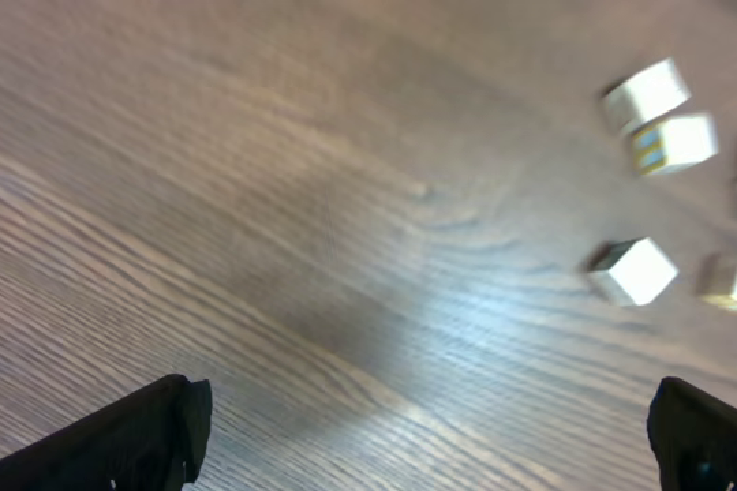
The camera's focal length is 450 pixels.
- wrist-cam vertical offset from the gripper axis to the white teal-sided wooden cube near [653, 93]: up 3.6 cm
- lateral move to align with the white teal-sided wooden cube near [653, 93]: right 15.7 cm
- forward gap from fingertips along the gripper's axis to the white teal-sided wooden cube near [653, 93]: 23.2 cm
